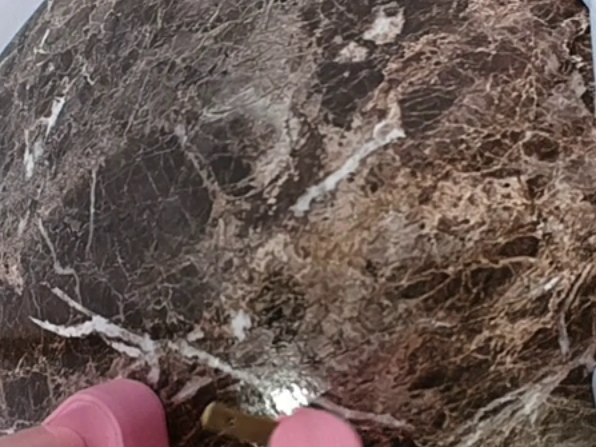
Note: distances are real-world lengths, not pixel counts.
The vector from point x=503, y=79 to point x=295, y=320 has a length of 9.8 cm.
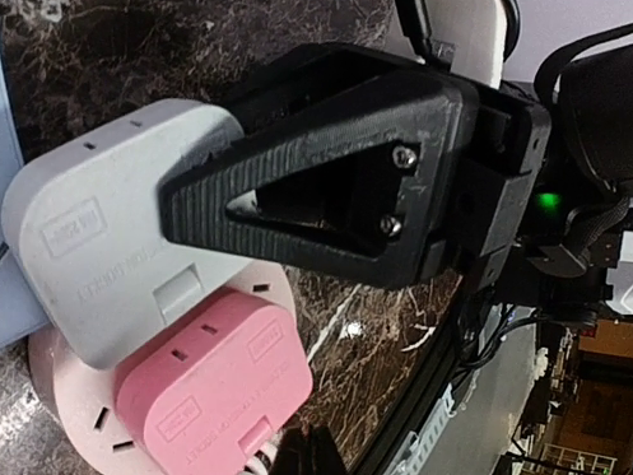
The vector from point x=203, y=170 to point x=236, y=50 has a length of 10.1 cm.
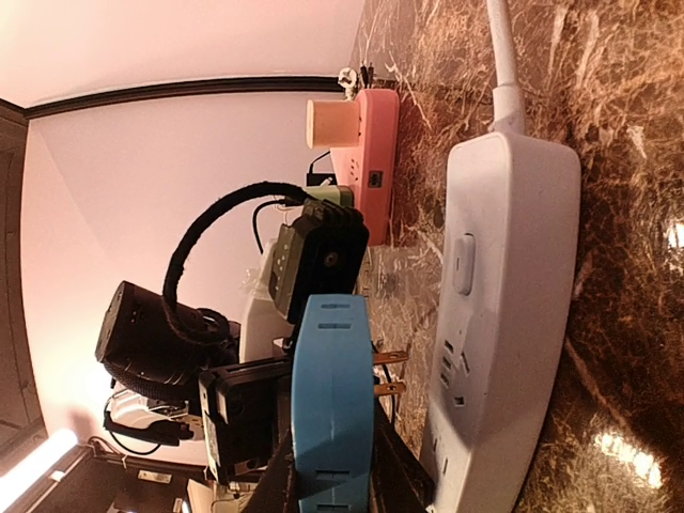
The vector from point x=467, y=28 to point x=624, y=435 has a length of 17.8 cm.
